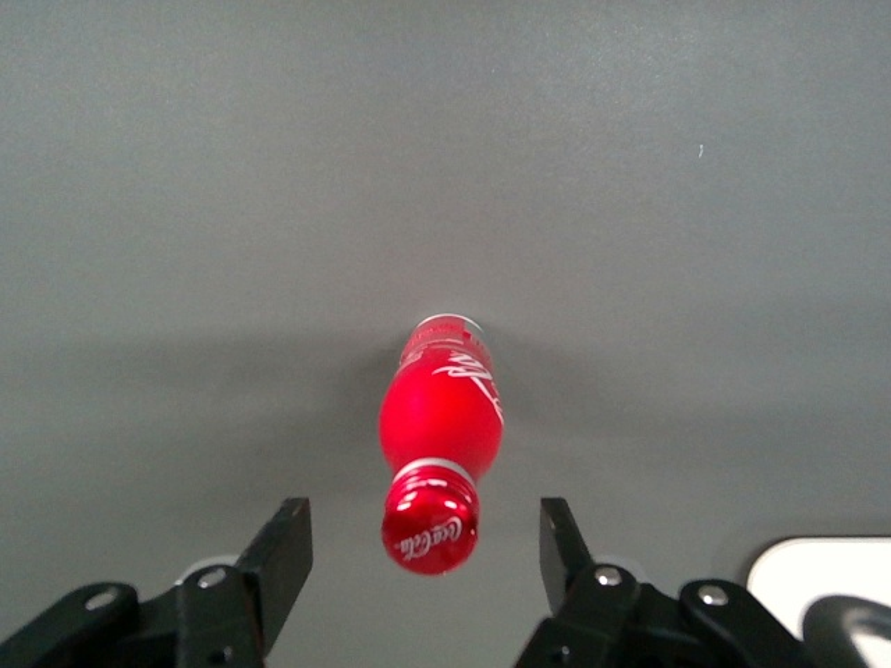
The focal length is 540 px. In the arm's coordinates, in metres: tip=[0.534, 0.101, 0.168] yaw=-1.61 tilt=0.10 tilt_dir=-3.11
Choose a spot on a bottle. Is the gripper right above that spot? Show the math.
Bottle: pixel (440, 409)
Where the gripper would land: (418, 518)
Error right in the picture ≈ 0.006 m
Error up in the picture ≈ 0.021 m
Picture right, in the arm's axes = (cos(yaw), sin(yaw)) = (cos(-1.61), sin(-1.61)) = (-0.039, -0.999)
Picture up, in the arm's axes = (-sin(yaw), cos(yaw)) = (0.999, -0.039)
Move = error right × picture right + error up × picture up = 0.006 × (-0.039, -0.999) + 0.021 × (0.999, -0.039) = (0.021, -0.007) m
Goal = tip + move = (0.534, 0.101) + (0.021, -0.007) = (0.555, 0.094) m
Length of the move = √(0.021² + (-0.007)²) = 0.022 m
Lined up (within 0.02 m)? 0.022 ≥ 0.02, so no
